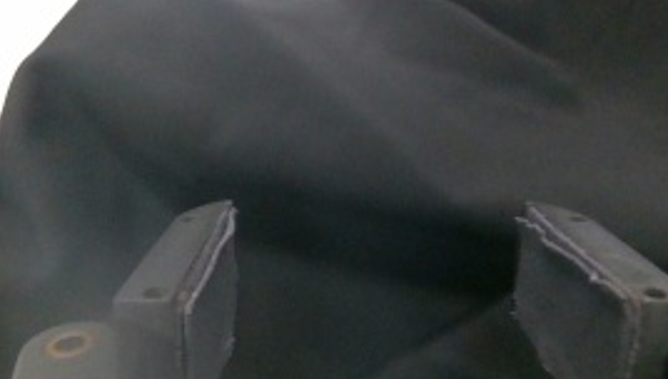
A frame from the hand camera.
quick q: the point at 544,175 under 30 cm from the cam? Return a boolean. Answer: True
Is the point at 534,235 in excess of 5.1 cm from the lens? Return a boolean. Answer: True
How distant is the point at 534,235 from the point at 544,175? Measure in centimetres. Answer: It comes to 5.8 cm.
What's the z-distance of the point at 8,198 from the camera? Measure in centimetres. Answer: Roughly 15.6 cm.
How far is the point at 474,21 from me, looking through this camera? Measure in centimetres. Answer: The depth is 18.2 cm.
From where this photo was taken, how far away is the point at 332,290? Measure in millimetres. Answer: Around 146 mm.
